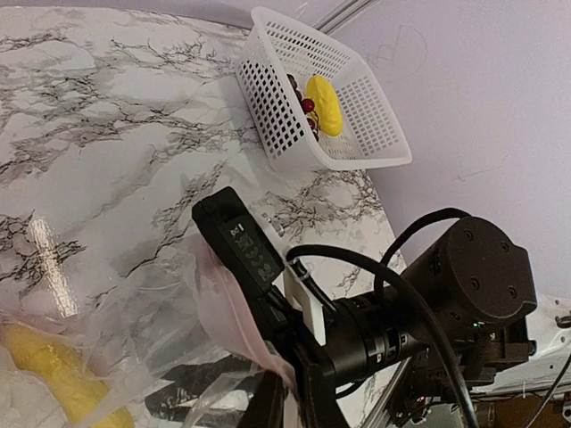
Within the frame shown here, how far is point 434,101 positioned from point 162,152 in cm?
52.4

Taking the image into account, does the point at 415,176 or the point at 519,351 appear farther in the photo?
the point at 415,176

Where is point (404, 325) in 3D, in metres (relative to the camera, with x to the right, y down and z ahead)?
(0.066, 0.062, 0.161)

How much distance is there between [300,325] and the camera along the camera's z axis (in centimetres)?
15.1

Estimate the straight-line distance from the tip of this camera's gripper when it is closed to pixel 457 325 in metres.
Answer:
0.086

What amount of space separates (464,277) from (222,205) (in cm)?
11.6

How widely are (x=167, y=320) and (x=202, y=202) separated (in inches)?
6.73

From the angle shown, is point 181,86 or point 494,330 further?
point 181,86

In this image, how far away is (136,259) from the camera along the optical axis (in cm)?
25.2

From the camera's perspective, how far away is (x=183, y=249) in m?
0.289

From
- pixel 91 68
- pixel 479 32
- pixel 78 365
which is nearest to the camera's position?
pixel 78 365

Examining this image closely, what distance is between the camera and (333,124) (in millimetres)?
508

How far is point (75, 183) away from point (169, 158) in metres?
0.109

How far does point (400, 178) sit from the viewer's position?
63.3 cm

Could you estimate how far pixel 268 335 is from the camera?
0.490 ft

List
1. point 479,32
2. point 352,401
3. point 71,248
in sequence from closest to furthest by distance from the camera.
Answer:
point 71,248 → point 352,401 → point 479,32

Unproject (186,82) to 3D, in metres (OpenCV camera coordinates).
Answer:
(-0.140, -0.183, 0.356)

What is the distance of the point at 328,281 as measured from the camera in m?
0.429

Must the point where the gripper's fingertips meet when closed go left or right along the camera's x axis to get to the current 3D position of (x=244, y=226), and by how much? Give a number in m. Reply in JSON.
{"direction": "left", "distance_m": 0.023}

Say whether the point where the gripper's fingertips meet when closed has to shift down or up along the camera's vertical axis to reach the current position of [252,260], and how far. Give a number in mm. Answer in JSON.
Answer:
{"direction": "up", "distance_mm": 34}

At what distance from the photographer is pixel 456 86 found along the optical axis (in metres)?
0.503

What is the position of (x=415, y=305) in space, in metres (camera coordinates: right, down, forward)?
(0.061, 0.042, 0.136)

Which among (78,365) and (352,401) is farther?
(352,401)

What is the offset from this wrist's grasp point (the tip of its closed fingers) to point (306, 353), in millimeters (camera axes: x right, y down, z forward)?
(7, 14, 48)

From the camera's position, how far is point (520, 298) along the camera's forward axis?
12.1cm

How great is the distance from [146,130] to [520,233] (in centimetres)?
67.3

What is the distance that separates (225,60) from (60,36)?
256 mm
